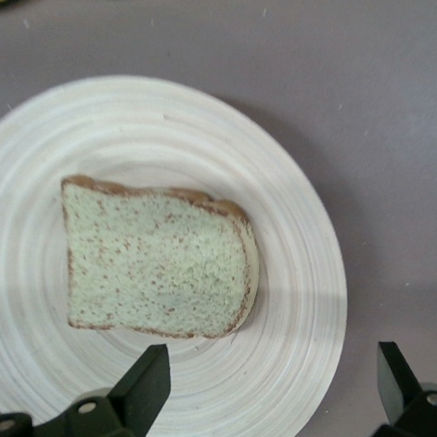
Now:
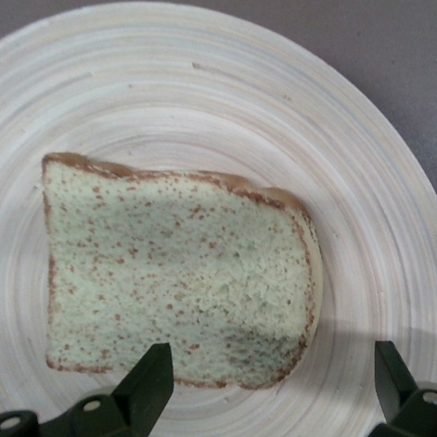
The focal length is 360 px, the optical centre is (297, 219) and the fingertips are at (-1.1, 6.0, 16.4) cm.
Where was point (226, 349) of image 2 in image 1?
[193, 310]
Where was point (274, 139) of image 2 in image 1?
[221, 166]
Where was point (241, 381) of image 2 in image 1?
[204, 333]
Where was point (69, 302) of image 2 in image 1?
[82, 280]
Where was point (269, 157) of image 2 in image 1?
[219, 178]
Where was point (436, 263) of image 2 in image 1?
[326, 252]
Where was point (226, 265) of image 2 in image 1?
[191, 254]
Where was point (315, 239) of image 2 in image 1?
[251, 235]
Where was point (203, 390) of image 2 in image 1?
[179, 340]
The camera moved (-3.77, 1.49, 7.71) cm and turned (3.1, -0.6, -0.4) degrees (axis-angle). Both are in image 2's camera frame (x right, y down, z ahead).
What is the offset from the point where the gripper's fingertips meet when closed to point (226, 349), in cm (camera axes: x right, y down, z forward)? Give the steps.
Match in image 1: (193, 310)
Lens distortion: small
Corrected for the turn = (193, 310) rotated by (-3.1, 0.6, 0.4) degrees = (195, 330)
Disparity in x = 195 - 226 = -31 px
Pixels from centre = 195 - 297 = -102 px
Depth = (focal length * move right - pixels from centre * move ahead) / disparity = (360 * (-3.77) - (-102) * 7.71) / (-31) = (-1357.2 - (-786.42)) / (-31) = -570.78 / (-31) = 18.4 cm
Right of the camera = (x - centre x) * depth / focal length = (226 - 297) * 18.4 / 360 = -3.6 cm
Down from the camera = (y - centre y) * depth / focal length = (349 - 219) * 18.4 / 360 = 6.6 cm
Offset = (right, down, depth) - fingertips = (-3.6, 6.6, 18.4) - (-1.1, 6.0, 16.4) = (-2.5, 0.6, 2.0) cm
Between the fingers? no
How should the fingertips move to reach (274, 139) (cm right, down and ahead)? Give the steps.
Match in image 1: (221, 166)
Lens distortion: small
Corrected for the turn = (221, 166) rotated by (-3.1, 0.6, 0.4) degrees = (226, 185)
Disparity in x = 226 - 274 = -48 px
Pixels from centre = 226 - 297 = -71 px
Depth = (focal length * move right - pixels from centre * move ahead) / disparity = (360 * (-3.77) - (-71) * 7.71) / (-48) = (-1357.2 - (-547.41)) / (-48) = -809.79 / (-48) = 16.9 cm
Right of the camera = (x - centre x) * depth / focal length = (274 - 297) * 16.9 / 360 = -1.1 cm
Down from the camera = (y - centre y) * depth / focal length = (139 - 219) * 16.9 / 360 = -3.8 cm
Offset = (right, down, depth) - fingertips = (-1.1, -3.8, 16.9) - (-1.1, 6.0, 16.4) = (0.0, -9.8, 0.5) cm
Between the fingers? no
